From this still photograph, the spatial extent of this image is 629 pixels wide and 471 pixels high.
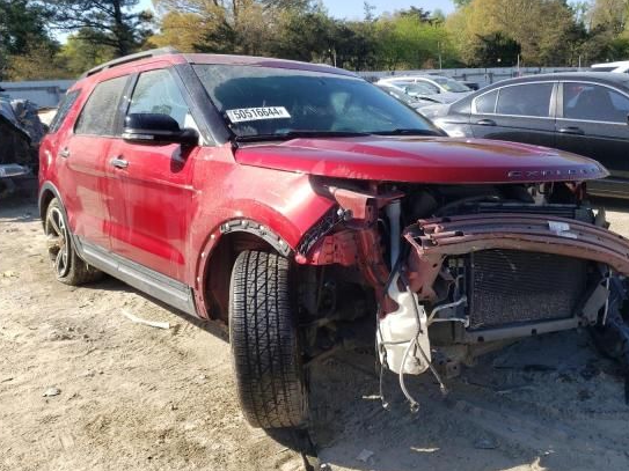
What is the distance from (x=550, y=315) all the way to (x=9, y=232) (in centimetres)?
655

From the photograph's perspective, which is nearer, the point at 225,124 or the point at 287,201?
the point at 287,201

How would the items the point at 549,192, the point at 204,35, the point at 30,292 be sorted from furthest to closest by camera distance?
the point at 204,35 → the point at 30,292 → the point at 549,192

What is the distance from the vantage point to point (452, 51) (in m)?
62.7

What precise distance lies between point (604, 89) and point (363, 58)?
46.5 m

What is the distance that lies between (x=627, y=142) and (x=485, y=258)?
16.1 feet

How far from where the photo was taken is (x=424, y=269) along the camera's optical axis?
2367mm

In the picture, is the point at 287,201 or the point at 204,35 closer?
the point at 287,201

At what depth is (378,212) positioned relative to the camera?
8.00ft

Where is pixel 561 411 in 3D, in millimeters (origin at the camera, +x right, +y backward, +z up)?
(1211, -2978, -864)

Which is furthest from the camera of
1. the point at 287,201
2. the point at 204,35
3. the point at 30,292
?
the point at 204,35

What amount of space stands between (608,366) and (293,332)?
1.86 m

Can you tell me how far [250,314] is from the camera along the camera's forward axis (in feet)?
8.55

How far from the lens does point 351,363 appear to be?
11.6ft

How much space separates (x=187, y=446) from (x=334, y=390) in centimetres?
82

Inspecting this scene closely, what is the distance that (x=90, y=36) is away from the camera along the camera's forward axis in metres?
47.7

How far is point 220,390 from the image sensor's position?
3.37 meters

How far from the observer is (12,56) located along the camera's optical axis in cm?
4458

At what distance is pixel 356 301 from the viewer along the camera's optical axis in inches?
114

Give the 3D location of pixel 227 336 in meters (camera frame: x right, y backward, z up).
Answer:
(-0.56, -4.00, -0.65)

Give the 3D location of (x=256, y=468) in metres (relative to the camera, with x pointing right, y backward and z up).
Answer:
(-0.25, -2.70, -1.02)

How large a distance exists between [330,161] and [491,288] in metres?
0.89

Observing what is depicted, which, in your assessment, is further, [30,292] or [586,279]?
[30,292]
